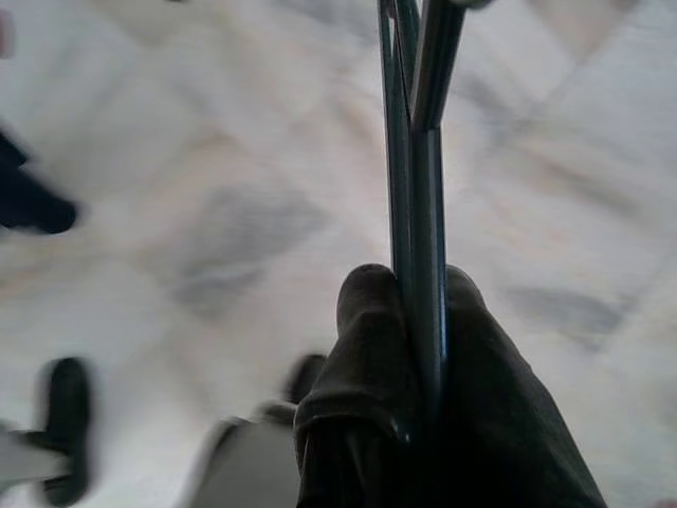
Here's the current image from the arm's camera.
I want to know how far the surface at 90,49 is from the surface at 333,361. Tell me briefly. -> Straight line: 35.5 inches.
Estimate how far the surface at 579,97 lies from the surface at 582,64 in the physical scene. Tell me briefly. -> Just about 2.6 inches.
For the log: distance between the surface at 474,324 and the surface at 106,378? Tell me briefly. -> roughly 26.0 inches
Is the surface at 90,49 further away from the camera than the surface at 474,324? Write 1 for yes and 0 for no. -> 1
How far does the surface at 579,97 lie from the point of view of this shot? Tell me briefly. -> Roughly 29.5 inches from the viewpoint.
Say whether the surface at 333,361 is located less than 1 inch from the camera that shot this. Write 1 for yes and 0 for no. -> 0
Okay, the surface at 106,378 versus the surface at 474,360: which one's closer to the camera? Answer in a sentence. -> The surface at 474,360 is the nearer one.
